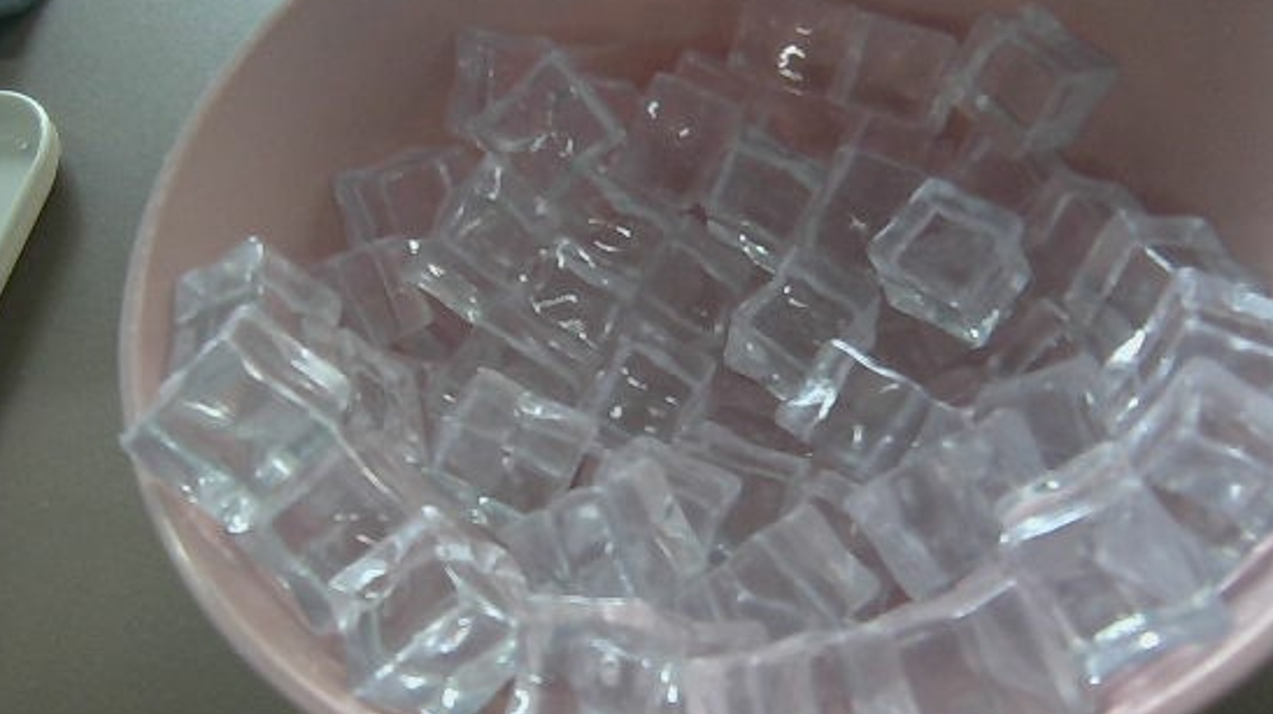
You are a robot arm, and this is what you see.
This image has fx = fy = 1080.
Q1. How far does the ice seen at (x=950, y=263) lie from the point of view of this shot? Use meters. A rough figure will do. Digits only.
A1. 0.20

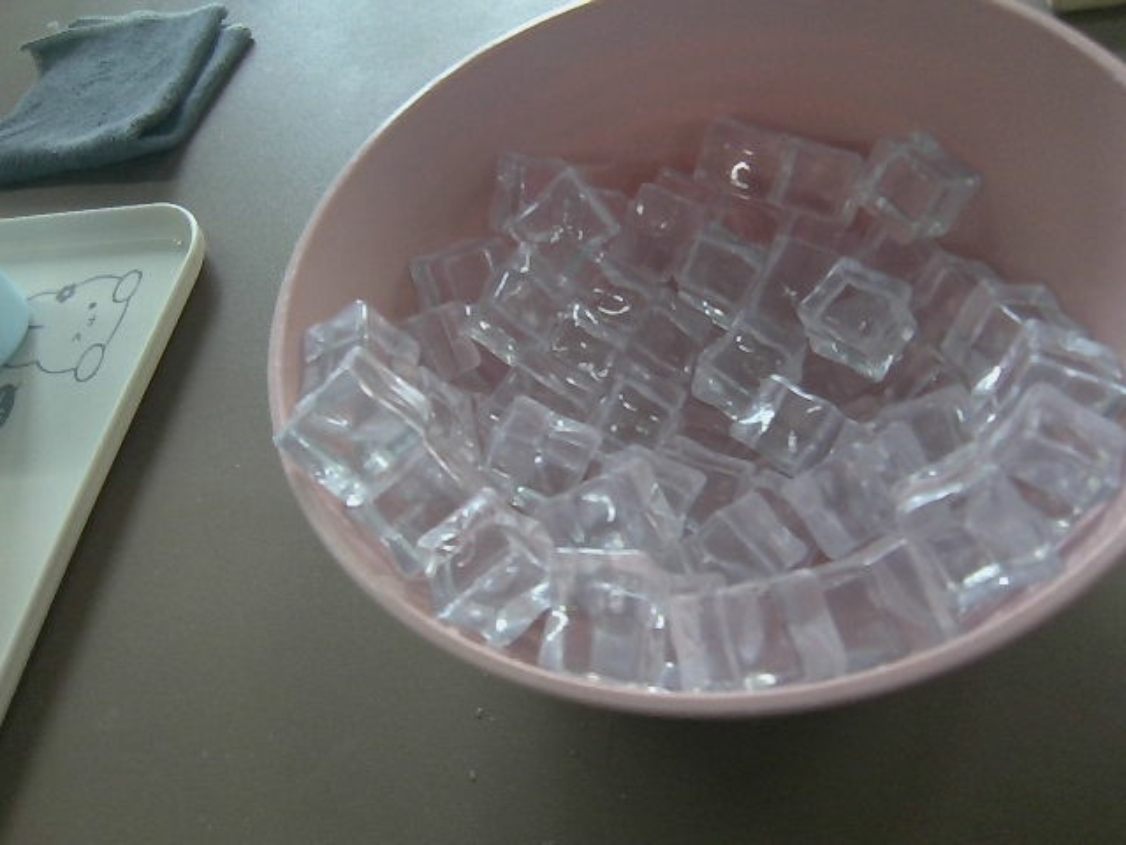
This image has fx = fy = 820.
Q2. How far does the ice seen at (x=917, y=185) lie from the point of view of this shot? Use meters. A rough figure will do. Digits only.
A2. 0.22

